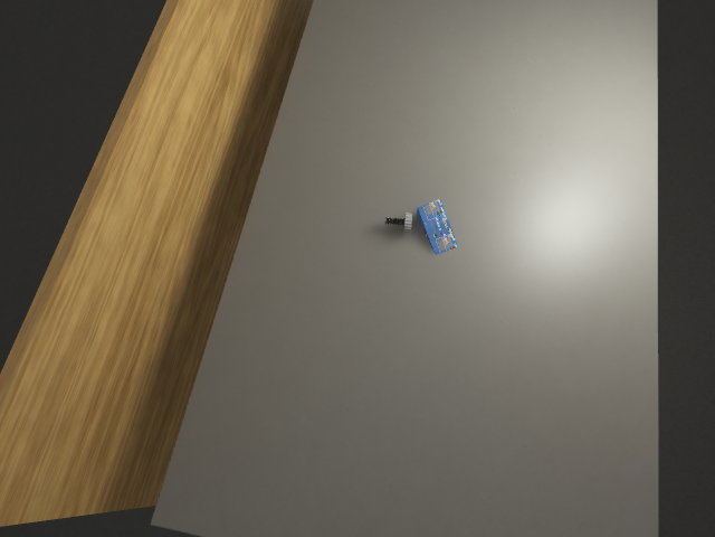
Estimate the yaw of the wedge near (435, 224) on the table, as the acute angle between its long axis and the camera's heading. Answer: Around 21°.
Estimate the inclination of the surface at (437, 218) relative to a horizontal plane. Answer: Around 21°.
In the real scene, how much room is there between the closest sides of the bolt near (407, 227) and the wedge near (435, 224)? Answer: Around 12 millimeters.
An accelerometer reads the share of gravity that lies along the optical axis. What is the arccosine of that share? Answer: Around 21°.
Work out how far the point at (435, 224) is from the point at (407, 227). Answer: Around 58 millimeters.
